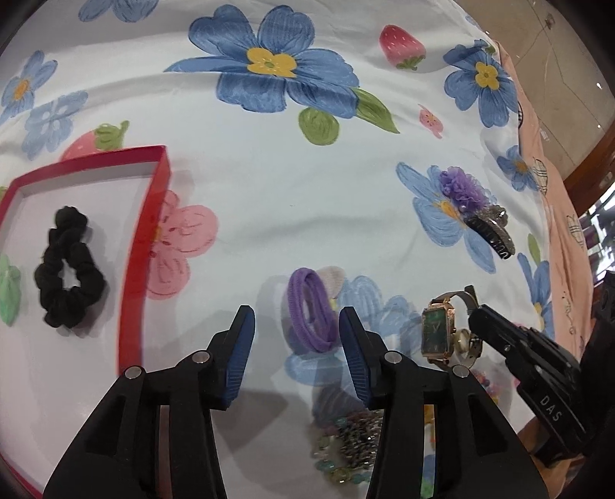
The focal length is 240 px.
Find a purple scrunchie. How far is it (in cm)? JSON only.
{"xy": [321, 336], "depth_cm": 13.7}
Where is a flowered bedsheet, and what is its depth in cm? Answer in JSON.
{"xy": [334, 137], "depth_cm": 22.7}
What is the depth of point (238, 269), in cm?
14.3
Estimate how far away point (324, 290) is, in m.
0.151
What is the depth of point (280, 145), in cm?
19.7
